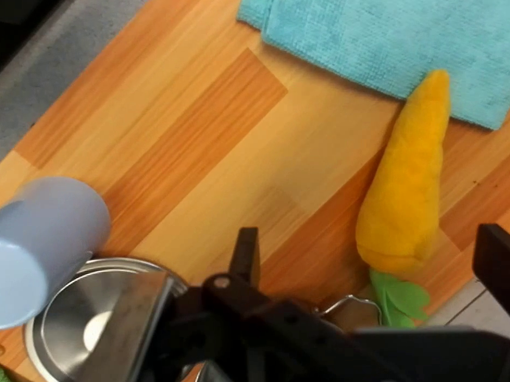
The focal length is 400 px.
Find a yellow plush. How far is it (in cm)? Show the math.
Location: (399, 212)
Endpoints: (385, 272), (436, 70)
Apparent span = sqrt((436 - 385)**2 + (272 - 70)**2) = 208 px
Actual span ~ 10.6 cm
Distance = focal length * actual span / apparent span = 400 * 10.6 / 208 = 20.4 cm
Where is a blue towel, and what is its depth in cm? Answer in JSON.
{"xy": [379, 41], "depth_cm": 20.0}
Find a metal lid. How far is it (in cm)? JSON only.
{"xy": [63, 332], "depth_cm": 22.9}
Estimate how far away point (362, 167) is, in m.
0.228
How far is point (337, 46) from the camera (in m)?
0.196
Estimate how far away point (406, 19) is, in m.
0.197
